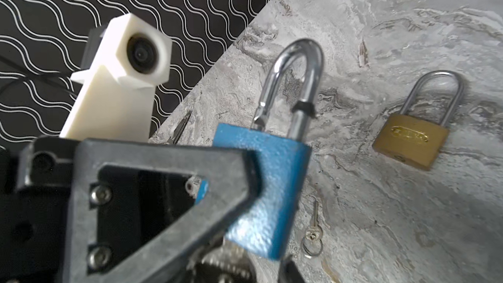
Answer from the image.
Q: In top-left-origin pixel coordinates, is the y of the small loose key at (313, 233) minus the y of the brass padlock at (409, 141) negative or positive?
A: Positive.
Q: If the arm carries something sideways from the brass padlock at (409, 141) to the small loose key at (313, 233), which direction does it move across the picture, right or left?
A: Left.
Q: Would a gripper starting at the right edge of the image have less or more risk of hitting the brass padlock at (409, 141) than one at the left edge?
A: More.
Q: Suppose the gripper picks items starting from the bottom of the frame and working up. Which of the blue padlock at (269, 184) or the small loose key at (313, 233) does it pick first?
A: The small loose key.
